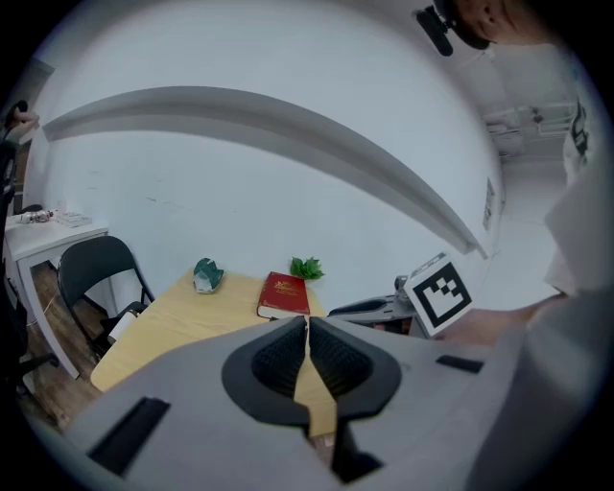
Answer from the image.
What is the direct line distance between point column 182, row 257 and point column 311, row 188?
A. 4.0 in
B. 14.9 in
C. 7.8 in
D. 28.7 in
D.
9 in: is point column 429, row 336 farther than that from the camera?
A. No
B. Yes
A.
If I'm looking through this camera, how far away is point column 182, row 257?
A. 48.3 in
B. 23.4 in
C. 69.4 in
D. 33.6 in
B.
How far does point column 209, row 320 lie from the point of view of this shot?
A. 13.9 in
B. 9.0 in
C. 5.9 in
A.
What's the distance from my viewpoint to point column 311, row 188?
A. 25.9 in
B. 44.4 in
A.
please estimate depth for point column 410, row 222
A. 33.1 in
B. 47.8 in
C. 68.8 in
A.
